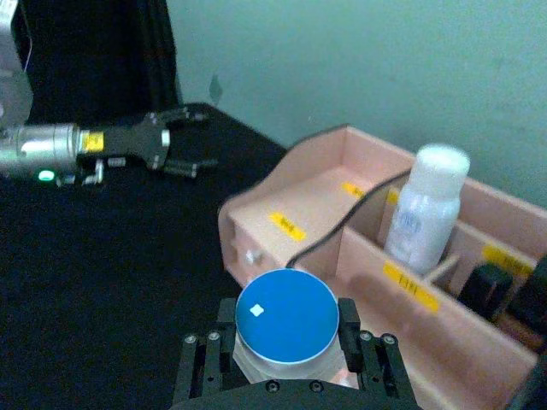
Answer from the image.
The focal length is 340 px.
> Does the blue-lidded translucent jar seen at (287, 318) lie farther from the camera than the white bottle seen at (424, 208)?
no
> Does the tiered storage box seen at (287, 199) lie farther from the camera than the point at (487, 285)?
yes
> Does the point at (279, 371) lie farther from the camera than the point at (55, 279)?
no
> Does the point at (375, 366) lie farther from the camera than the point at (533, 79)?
no
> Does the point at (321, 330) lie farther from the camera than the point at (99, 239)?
no
